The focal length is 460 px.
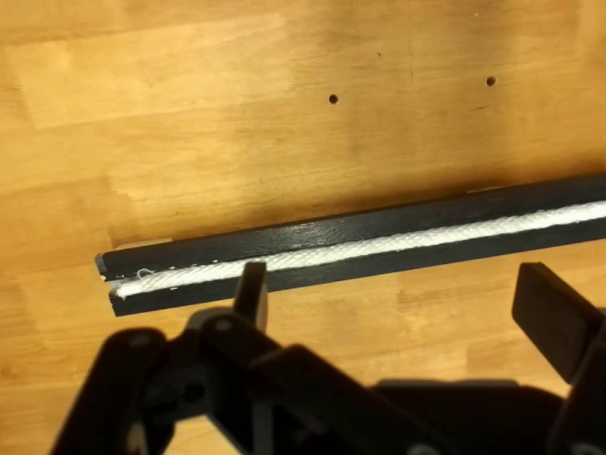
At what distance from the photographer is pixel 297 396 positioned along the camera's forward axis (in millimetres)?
83

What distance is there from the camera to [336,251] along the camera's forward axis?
0.457 m

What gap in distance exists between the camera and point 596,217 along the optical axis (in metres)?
0.449

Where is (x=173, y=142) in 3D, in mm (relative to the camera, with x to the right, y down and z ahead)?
(-133, -88, 480)

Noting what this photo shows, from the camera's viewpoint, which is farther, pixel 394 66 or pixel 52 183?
pixel 52 183

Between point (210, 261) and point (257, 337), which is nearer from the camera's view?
point (257, 337)

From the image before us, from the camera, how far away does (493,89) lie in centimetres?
46.7

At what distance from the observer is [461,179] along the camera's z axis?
0.495 m

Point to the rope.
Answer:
(406, 239)

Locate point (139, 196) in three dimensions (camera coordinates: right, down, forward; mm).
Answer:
(-175, -33, 497)

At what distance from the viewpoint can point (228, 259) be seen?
0.459m

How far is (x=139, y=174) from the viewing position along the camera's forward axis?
19.28 inches

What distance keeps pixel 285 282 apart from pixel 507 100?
29.2 cm

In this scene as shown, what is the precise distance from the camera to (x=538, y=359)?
56.1cm

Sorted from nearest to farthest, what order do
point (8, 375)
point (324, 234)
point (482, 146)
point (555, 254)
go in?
point (324, 234), point (482, 146), point (555, 254), point (8, 375)

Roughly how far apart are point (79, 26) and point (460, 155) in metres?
0.398

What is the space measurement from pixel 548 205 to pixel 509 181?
0.061 metres

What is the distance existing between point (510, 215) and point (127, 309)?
39.3 cm
